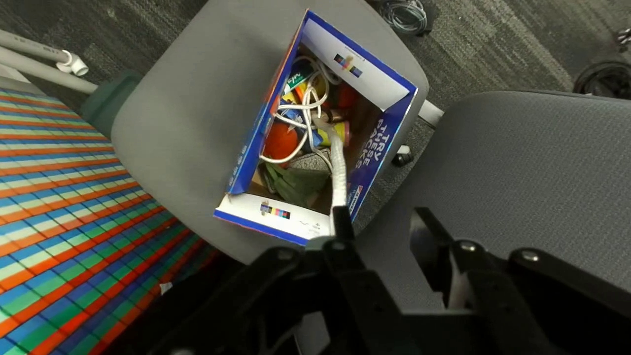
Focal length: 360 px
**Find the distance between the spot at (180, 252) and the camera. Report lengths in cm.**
73 cm

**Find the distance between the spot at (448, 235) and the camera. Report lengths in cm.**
14 cm

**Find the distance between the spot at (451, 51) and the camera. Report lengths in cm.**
116 cm

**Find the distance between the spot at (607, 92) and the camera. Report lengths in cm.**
118 cm

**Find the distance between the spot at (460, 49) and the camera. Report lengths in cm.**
116 cm

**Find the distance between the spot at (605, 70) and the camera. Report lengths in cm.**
116 cm

